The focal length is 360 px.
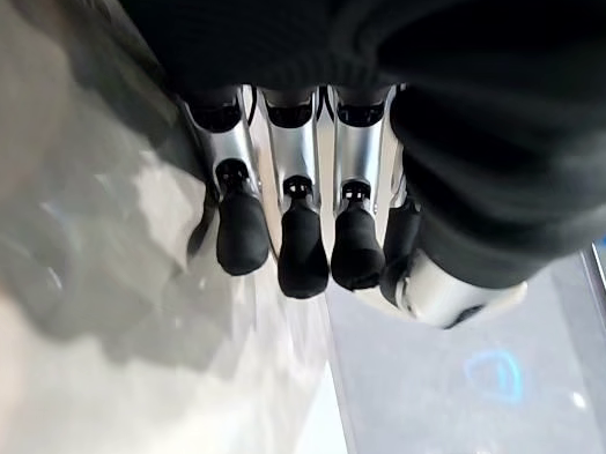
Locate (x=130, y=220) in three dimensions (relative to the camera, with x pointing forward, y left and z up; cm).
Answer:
(9.7, 4.4, 0.2)

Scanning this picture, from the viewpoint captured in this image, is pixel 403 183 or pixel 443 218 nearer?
pixel 443 218

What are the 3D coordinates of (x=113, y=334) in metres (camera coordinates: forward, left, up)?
(0.103, 0.052, -0.030)

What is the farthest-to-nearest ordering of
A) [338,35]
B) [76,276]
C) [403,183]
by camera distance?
1. [403,183]
2. [76,276]
3. [338,35]

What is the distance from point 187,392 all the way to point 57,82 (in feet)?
0.319

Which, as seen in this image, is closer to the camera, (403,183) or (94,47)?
(94,47)

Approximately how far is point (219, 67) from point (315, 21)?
3.3cm

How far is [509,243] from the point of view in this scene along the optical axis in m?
0.065

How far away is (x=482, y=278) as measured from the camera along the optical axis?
0.261 feet

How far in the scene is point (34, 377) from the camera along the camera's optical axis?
83mm

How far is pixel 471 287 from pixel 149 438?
0.106 metres

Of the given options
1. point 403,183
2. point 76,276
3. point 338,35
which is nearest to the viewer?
point 338,35

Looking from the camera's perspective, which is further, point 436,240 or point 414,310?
point 414,310

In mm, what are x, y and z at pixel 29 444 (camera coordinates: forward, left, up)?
(82, 60, -48)

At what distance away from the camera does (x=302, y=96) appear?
0.363 ft

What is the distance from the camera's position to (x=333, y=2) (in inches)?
2.29

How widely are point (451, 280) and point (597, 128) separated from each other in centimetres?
4.7

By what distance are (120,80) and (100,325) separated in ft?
0.211

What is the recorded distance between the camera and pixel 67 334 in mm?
93

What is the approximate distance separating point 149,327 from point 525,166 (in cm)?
10.5

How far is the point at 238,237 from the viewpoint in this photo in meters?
0.114

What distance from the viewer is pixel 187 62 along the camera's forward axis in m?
0.087

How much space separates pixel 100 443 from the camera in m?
0.098
